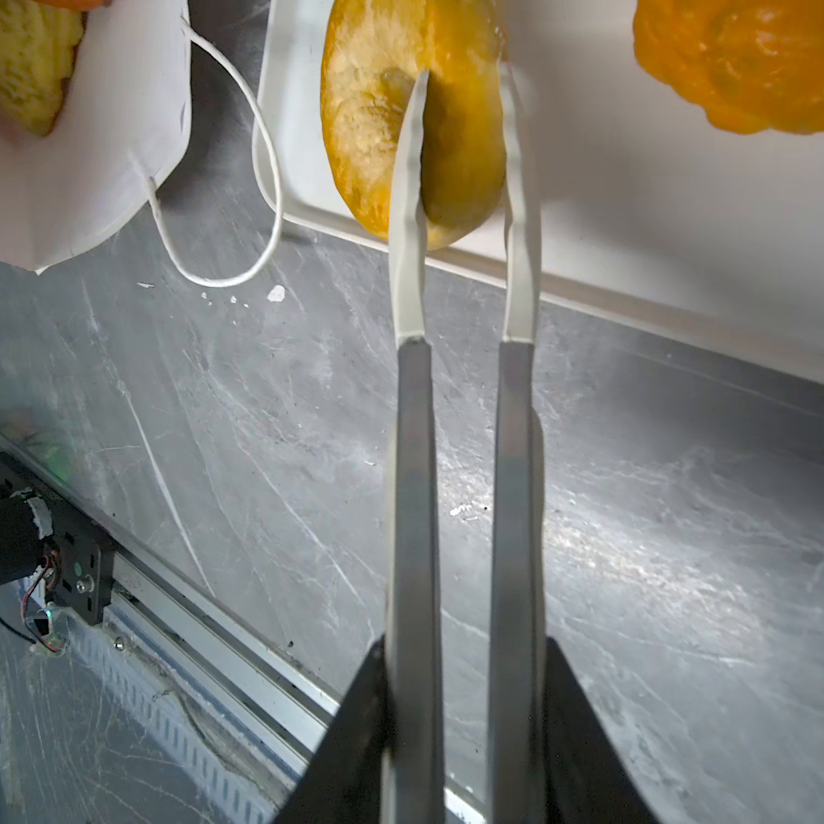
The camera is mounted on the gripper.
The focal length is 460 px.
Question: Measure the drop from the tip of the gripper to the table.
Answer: roughly 0.101 m

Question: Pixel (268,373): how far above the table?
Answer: roughly 0.000 m

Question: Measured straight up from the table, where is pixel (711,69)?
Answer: roughly 0.040 m

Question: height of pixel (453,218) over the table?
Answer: roughly 0.051 m

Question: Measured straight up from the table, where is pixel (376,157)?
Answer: roughly 0.059 m

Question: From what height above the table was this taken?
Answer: roughly 0.180 m

